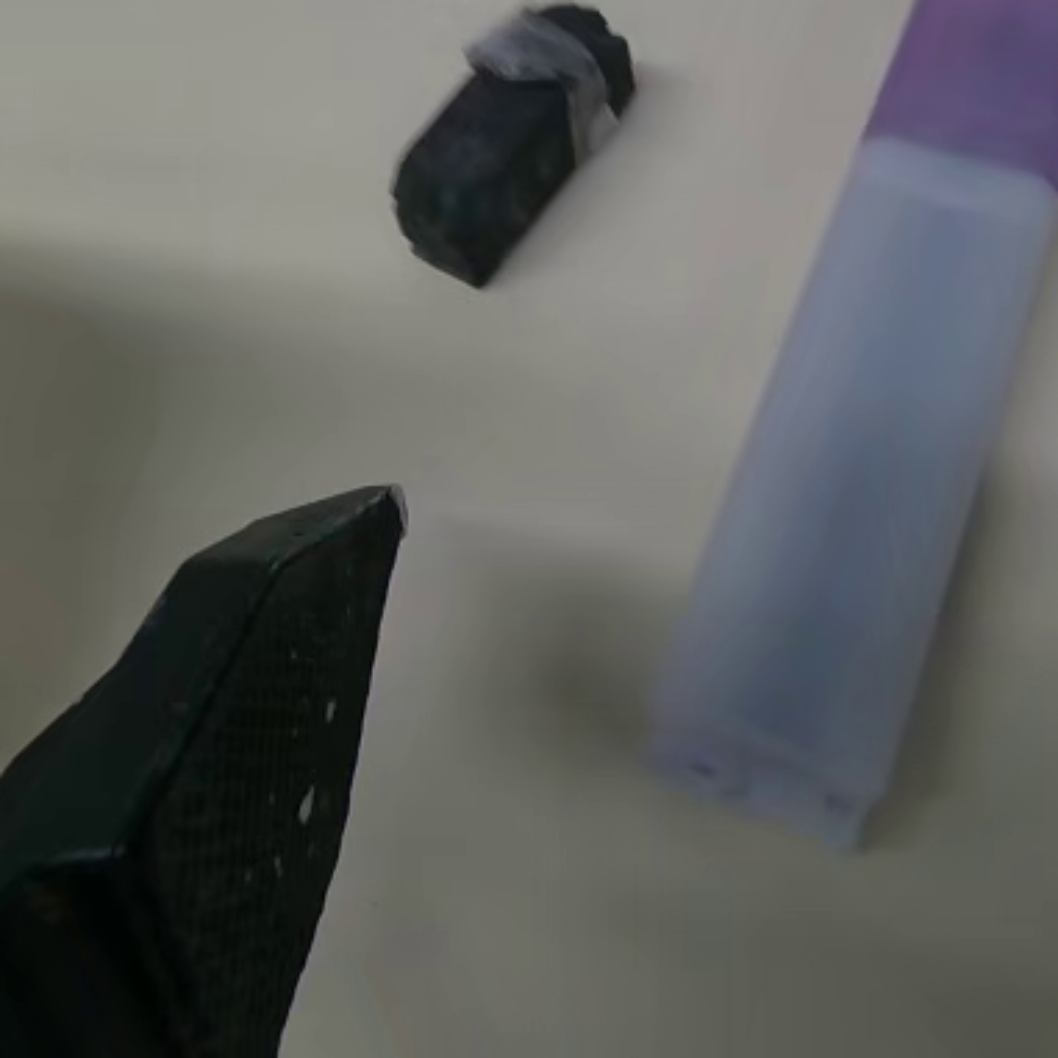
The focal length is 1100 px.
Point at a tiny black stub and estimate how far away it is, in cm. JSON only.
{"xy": [509, 140], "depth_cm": 14.4}
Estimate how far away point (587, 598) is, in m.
0.125
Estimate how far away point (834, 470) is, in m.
0.120
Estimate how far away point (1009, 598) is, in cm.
12.2
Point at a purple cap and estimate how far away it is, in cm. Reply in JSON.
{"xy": [995, 65], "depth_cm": 14.1}
